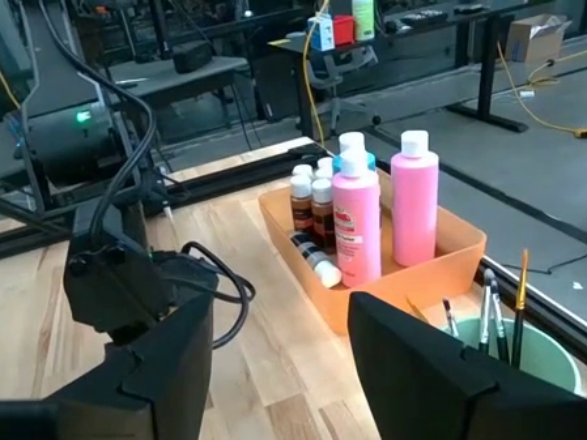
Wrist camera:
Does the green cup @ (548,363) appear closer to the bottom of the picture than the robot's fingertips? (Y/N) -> Y.
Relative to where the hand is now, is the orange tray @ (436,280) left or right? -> Going by the photo, right.
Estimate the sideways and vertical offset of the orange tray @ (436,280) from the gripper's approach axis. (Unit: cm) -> It's 18.3cm right and 14.2cm down in the gripper's frame.
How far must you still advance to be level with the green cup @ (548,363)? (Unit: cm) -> It's 12.8cm.
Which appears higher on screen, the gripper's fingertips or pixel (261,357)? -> The gripper's fingertips are higher in the photo.
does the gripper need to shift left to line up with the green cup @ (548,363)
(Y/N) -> N.
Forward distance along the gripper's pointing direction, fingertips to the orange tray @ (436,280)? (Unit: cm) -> 29.7cm from the fingertips.
